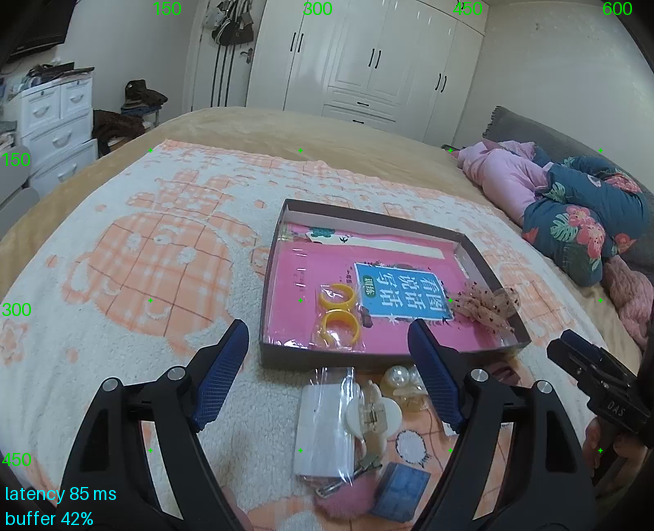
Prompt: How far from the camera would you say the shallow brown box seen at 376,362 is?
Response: 18.3 cm

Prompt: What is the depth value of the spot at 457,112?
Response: 226.8 cm

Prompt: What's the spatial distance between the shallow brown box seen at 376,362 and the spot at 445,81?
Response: 305.2 cm

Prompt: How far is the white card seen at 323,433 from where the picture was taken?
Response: 13.4 cm

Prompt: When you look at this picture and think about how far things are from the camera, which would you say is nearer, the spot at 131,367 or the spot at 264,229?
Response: the spot at 131,367

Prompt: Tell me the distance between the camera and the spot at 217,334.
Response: 19.8 cm

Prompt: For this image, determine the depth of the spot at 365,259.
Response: 33.0 cm

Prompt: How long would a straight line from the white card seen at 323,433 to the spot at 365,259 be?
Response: 23.2 cm

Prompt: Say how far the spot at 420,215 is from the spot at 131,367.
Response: 50.7 cm

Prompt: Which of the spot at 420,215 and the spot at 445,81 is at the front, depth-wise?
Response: the spot at 420,215

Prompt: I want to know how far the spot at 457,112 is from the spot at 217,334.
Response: 316.7 cm

